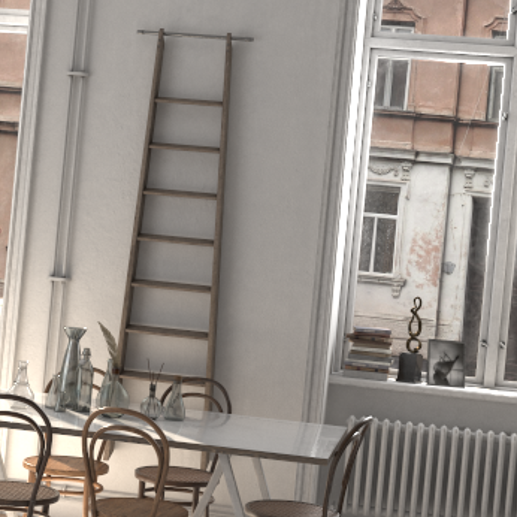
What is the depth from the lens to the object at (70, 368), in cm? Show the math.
Edges: (73, 326), (67, 409)
Actual size parallel to the image plane ≈ 40.9 cm
Apparent size = √((73 - 67)² + (409 - 326)²) = 83 px
Focal length ≈ 1330 px
Distance from the camera = focal length × actual size / apparent size = 1330 × 40.9 / 83 = 655.4 cm
